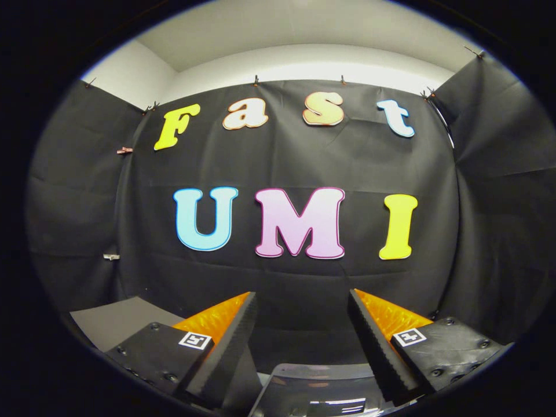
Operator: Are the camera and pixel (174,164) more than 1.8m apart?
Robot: nope
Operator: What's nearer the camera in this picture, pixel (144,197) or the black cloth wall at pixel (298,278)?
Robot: In the comparison between pixel (144,197) and the black cloth wall at pixel (298,278), the closer to the camera is the black cloth wall at pixel (298,278).
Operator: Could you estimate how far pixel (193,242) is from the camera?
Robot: The picture puts pixel (193,242) at a depth of 0.882m.
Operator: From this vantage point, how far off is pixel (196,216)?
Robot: In this image, the depth of pixel (196,216) is roughly 0.899m.
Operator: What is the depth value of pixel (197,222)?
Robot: The range from the camera to pixel (197,222) is 0.893m.
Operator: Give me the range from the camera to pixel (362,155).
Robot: In camera coordinates, pixel (362,155) has a depth of 0.764m.
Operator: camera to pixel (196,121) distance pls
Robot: Pixel (196,121) sits 1.003m from the camera.
